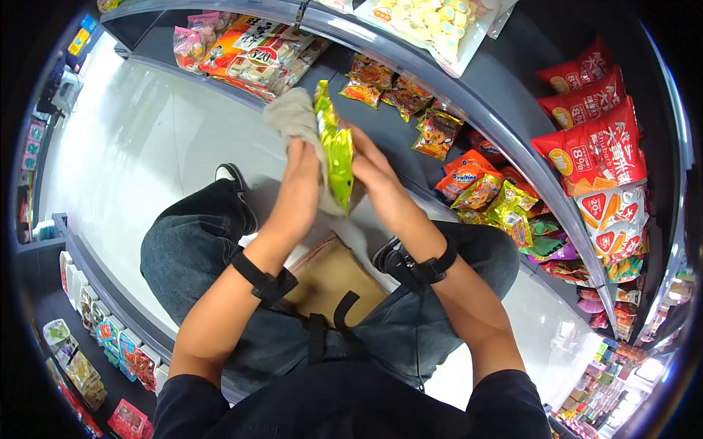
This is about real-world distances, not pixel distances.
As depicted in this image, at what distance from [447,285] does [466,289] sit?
0.03m

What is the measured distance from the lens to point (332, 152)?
0.769ft

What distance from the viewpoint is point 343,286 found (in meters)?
0.51

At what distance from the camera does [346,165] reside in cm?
24.2

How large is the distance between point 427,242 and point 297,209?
16.5 centimetres

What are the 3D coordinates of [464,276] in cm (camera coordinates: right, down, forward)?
(14.3, 7.5, 27.1)

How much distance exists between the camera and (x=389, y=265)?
32.4cm

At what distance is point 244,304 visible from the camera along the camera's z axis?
9.37 inches

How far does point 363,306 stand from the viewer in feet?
1.71

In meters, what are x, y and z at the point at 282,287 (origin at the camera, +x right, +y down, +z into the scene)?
(-0.110, 0.099, 0.304)

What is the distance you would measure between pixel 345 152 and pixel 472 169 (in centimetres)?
44.8

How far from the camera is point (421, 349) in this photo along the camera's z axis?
36.5 cm

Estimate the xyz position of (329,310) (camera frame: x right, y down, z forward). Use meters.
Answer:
(-0.070, 0.220, 0.514)

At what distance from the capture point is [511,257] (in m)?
0.32

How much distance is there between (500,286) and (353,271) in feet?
1.05

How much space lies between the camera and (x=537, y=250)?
599mm
